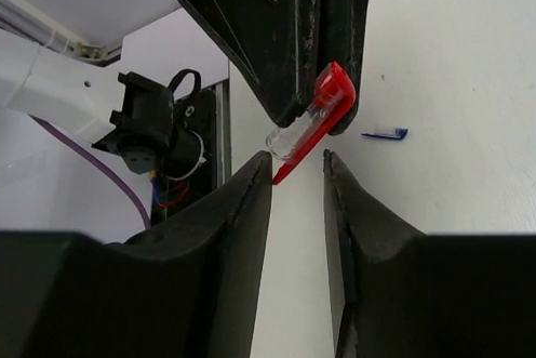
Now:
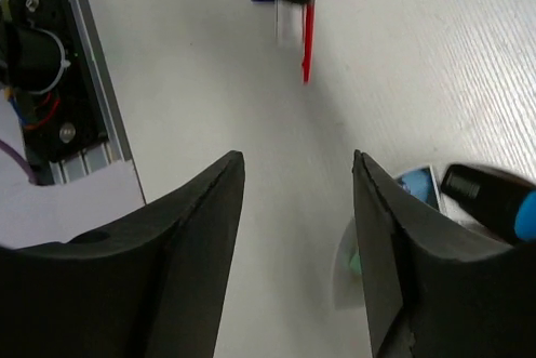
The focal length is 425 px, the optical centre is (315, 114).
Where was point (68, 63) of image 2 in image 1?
[204, 159]
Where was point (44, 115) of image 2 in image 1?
[174, 198]
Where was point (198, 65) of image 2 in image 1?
[306, 179]
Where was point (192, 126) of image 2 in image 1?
[290, 230]
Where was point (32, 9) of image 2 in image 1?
[188, 114]
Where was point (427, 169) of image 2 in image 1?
hidden
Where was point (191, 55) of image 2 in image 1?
[302, 170]
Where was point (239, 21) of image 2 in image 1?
[347, 148]
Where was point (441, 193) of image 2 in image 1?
hidden
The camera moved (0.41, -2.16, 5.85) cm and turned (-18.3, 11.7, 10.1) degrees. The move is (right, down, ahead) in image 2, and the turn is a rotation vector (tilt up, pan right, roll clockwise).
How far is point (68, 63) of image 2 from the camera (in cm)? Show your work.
Same point in image 1: (204, 159)
Lens distortion: small
Corrected for the turn = (204, 159) rotated by (18.3, -11.7, -10.1) degrees = (101, 49)
Disparity in x = 101 - 68 = 33 px
Pixels from centre = 101 - 315 = -214 px
Depth = (focal length · move right - pixels from centre · move ahead) / disparity = (425 · 0.41 - (-214) · 5.85) / 33 = (174.25 - (-1251.9)) / 33 = 1426.15 / 33 = 43.2 cm
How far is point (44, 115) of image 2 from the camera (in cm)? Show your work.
Same point in image 1: (174, 198)
Lens distortion: small
Corrected for the turn = (174, 198) rotated by (18.3, -11.7, -10.1) degrees = (80, 96)
Disparity in x = 80 - 44 = 36 px
Pixels from centre = 80 - 315 = -235 px
Depth = (focal length · move right - pixels from centre · move ahead) / disparity = (425 · 0.41 - (-235) · 5.85) / 36 = (174.25 - (-1374.75)) / 36 = 1549 / 36 = 43.0 cm
